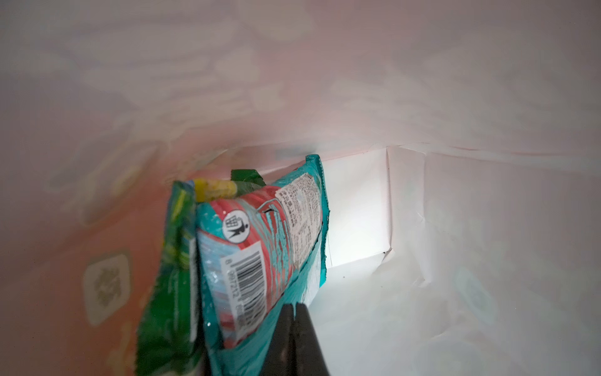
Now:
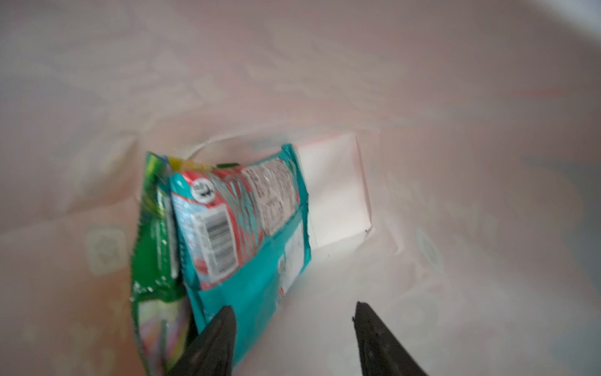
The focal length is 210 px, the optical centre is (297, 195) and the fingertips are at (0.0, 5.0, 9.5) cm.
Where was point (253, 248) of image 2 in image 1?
[282, 287]
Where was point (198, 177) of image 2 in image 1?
[231, 209]
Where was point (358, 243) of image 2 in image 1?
[375, 265]
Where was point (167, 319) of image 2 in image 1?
out of view
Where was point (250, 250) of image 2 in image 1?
[279, 290]
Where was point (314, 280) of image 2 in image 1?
[328, 305]
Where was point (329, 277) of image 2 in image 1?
[344, 303]
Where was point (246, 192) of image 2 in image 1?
[281, 223]
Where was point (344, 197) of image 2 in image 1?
[365, 215]
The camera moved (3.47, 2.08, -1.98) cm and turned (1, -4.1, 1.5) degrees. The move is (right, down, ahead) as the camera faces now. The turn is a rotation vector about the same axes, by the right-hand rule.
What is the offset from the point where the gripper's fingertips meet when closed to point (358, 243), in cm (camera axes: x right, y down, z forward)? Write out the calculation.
Match in image 1: (375, 265)
Lens distortion: small
With the camera's turn undone = (375, 265) rotated by (-1, 4.1, -1.5) degrees = (395, 269)
Parallax in x = 395 − 358 = 37 px
Pixels from centre = 395 − 297 = 98 px
Depth = (focal length × move right − pixels from centre × move ahead) / parallax = (210 × 3.47 − 98 × (-1.98)) / 37 = (728.7 − (-194.04)) / 37 = 922.74 / 37 = 24.9 cm
Right of the camera ≈ 7.3 cm
Down from the camera ≈ 5.3 cm
From the fingertips = (right, down, depth) − fingertips = (7.3, 5.3, 24.9) − (0.0, 5.0, 9.5) = (7.3, 0.3, 15.4) cm
If I closed now, would that point be between the fingertips? no
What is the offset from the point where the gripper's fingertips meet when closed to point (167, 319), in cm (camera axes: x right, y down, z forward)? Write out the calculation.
Match in image 1: out of view, so can't triangulate
Depth by eye ≈ 10.2 cm
Right of the camera ≈ -6.3 cm
Down from the camera ≈ 5.6 cm
From the fingertips = (right, down, depth) − fingertips = (-6.3, 5.6, 10.2) − (0.0, 5.0, 9.5) = (-6.3, 0.6, 0.7) cm
If I closed now, would that point be between the fingertips? no
